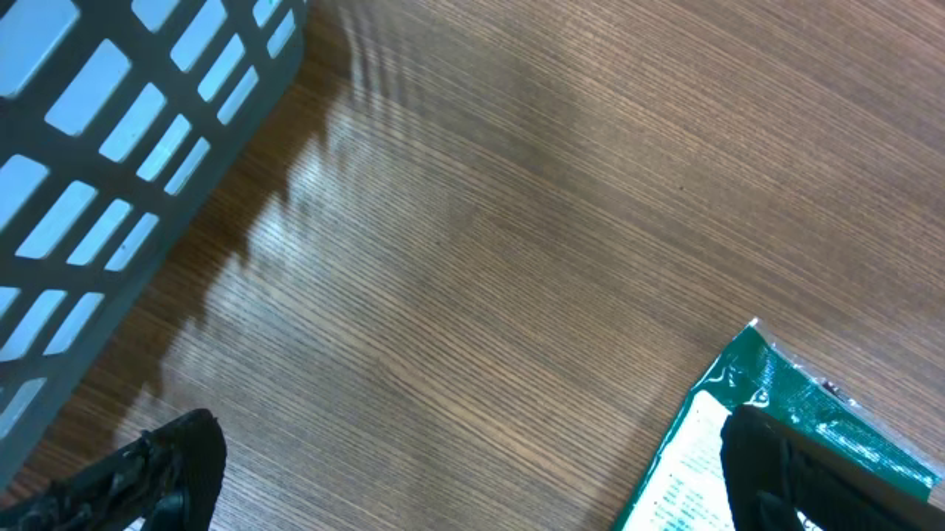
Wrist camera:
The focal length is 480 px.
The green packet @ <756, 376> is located 21.5 centimeters from the end effector's fingertips.
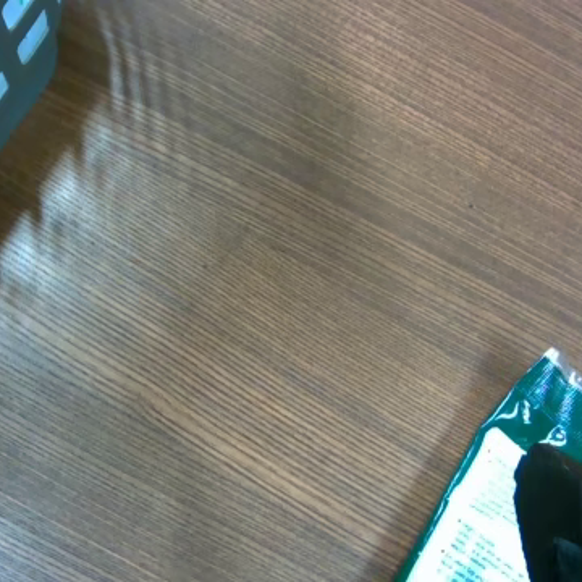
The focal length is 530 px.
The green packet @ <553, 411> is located 21.5 centimeters from the end effector's fingertips.
